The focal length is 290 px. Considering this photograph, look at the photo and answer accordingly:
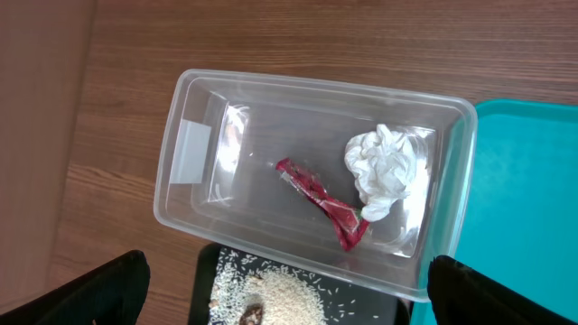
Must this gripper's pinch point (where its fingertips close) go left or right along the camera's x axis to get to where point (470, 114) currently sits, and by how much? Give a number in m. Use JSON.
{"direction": "right", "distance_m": 0.157}

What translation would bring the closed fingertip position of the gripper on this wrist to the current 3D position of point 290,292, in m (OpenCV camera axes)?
(0.001, 0.139, 0.299)

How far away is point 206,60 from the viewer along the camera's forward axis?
18.23 inches

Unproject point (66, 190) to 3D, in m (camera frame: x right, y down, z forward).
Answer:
(-0.414, 0.051, 0.537)

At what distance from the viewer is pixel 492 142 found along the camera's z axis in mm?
333

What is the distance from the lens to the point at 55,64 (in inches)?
19.60

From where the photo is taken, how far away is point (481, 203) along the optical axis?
0.334 metres

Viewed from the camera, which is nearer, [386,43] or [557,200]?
[557,200]

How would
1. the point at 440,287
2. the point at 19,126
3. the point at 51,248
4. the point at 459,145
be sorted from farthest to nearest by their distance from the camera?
1. the point at 51,248
2. the point at 19,126
3. the point at 459,145
4. the point at 440,287

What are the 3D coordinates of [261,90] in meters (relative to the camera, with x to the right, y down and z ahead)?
(-0.035, -0.089, 0.359)

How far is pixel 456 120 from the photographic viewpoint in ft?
0.924

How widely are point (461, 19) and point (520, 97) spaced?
0.382 feet

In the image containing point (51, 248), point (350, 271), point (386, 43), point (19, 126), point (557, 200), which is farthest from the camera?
point (51, 248)

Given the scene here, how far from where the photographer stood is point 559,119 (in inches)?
12.38

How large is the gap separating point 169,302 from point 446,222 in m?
0.419

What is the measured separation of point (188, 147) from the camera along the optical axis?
0.377m

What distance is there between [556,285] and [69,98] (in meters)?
0.758

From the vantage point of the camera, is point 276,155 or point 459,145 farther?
point 276,155

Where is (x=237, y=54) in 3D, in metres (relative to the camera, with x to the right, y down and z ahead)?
(-0.079, -0.166, 0.446)

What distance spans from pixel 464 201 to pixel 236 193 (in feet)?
0.948

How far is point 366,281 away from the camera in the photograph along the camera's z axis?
0.280m

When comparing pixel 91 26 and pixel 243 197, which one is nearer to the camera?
pixel 243 197

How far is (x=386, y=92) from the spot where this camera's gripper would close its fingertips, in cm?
22.5

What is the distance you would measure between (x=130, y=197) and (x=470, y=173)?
1.614 ft

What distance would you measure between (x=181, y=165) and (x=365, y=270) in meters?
0.254

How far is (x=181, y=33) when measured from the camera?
480 mm

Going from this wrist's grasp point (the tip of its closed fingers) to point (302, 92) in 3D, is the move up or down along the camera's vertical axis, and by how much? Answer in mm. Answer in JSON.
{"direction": "up", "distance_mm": 113}
